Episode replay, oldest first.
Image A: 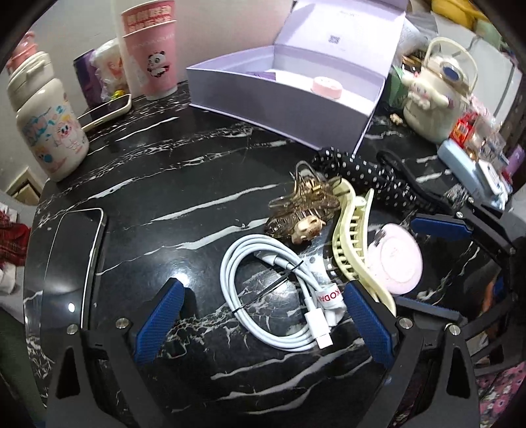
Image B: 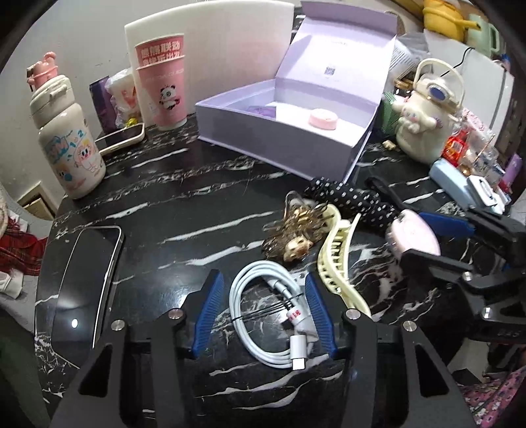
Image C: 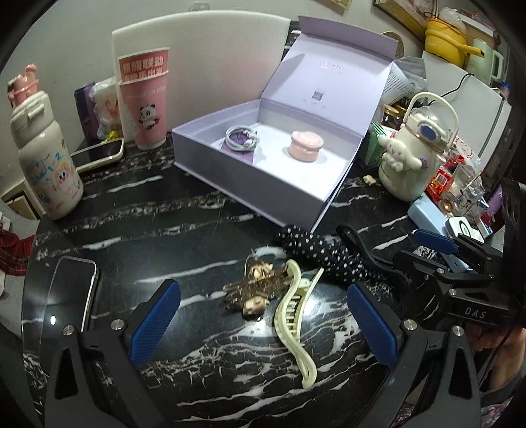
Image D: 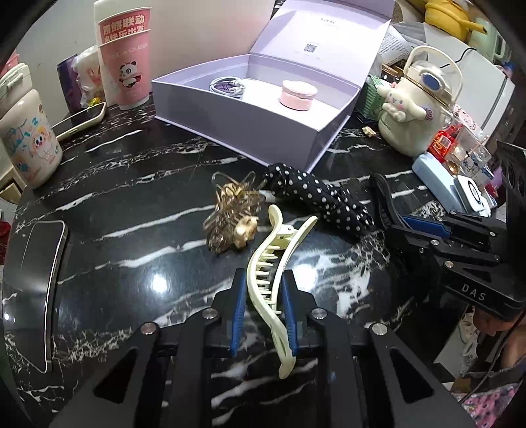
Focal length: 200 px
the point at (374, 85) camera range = 238 millimeters
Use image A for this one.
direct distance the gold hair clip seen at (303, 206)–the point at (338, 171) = 60 millimeters
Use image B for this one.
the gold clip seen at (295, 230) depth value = 144 millimeters
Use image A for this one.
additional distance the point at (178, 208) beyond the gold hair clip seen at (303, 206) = 29 millimeters
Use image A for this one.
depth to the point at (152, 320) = 69 millimeters
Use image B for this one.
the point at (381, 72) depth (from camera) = 255 millimeters
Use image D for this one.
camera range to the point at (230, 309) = 84 millimeters
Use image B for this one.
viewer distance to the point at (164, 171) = 234 millimeters
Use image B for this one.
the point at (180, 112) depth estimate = 302 millimeters
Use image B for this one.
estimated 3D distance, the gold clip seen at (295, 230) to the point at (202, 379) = 125 millimeters
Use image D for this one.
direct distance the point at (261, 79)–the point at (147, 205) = 333 millimeters
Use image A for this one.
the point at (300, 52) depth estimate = 273 millimeters
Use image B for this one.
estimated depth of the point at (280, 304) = 136 millimeters
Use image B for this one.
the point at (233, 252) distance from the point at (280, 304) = 57 millimeters
